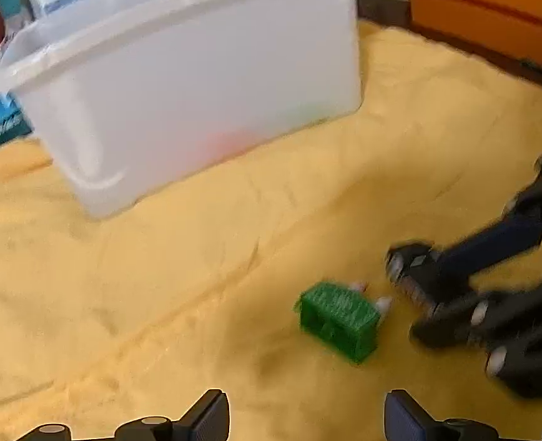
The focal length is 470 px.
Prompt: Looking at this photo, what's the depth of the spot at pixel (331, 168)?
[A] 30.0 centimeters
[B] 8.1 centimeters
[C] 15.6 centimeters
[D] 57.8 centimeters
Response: A

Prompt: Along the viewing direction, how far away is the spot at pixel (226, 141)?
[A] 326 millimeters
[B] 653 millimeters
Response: A

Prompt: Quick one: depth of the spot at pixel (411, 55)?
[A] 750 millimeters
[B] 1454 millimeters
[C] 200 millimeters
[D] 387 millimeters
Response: D

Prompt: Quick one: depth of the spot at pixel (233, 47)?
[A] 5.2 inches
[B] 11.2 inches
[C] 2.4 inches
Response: B

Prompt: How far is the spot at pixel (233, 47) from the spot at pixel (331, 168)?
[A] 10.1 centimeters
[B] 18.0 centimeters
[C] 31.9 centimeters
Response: A

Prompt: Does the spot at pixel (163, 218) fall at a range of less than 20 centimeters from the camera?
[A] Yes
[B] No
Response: B

